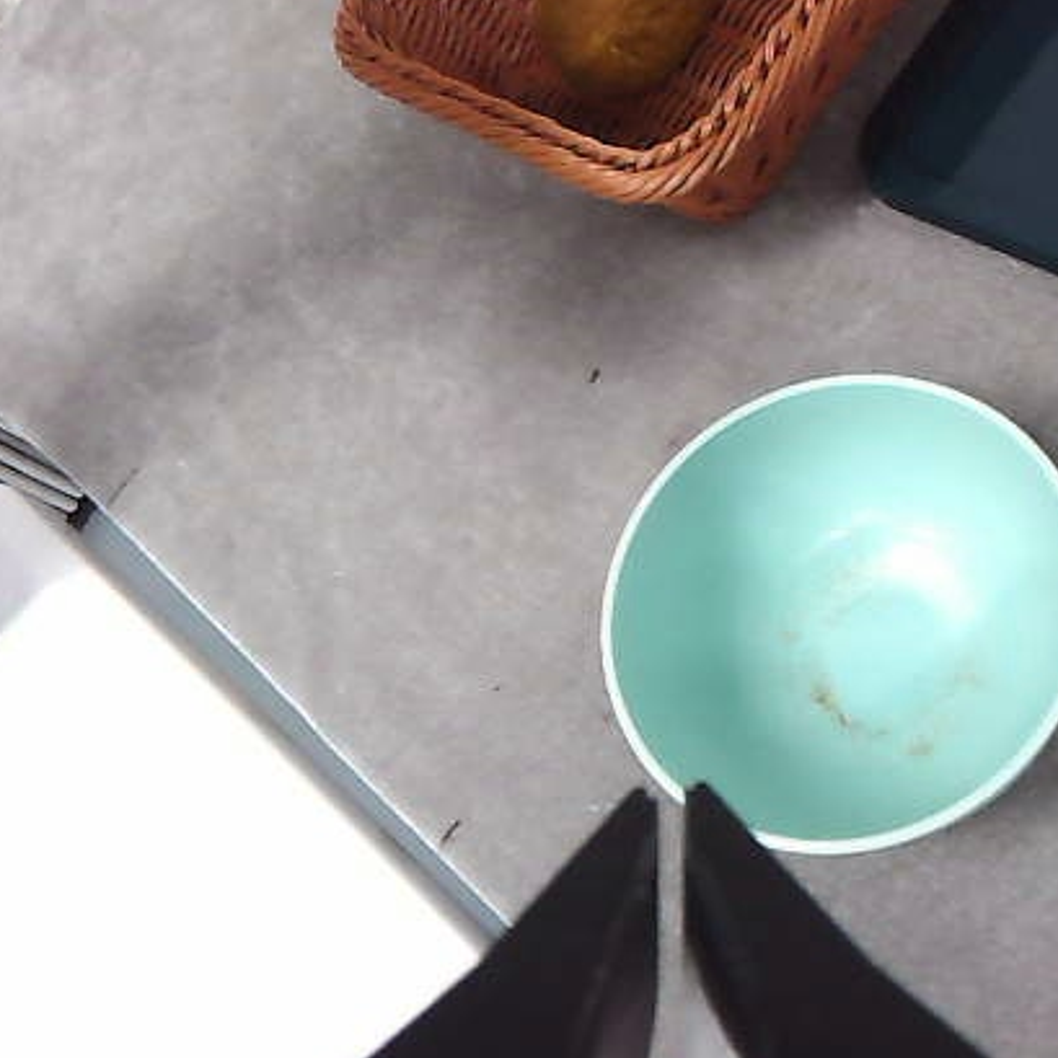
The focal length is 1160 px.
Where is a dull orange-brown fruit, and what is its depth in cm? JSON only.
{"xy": [624, 3], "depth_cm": 38.6}
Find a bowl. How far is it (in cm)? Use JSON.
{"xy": [847, 593], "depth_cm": 32.8}
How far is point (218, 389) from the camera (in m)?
0.473
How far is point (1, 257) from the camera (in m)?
0.567
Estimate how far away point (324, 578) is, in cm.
41.5
